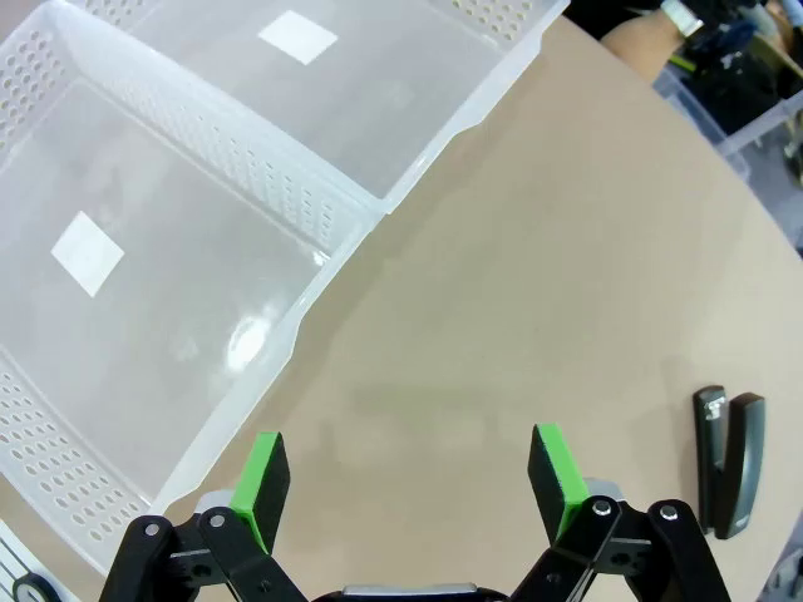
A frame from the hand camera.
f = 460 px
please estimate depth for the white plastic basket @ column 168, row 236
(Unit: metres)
0.250 m

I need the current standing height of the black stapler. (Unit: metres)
0.051 m

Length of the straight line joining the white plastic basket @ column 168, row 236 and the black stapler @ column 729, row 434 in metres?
0.396 m

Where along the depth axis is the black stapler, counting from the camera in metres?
0.255 m

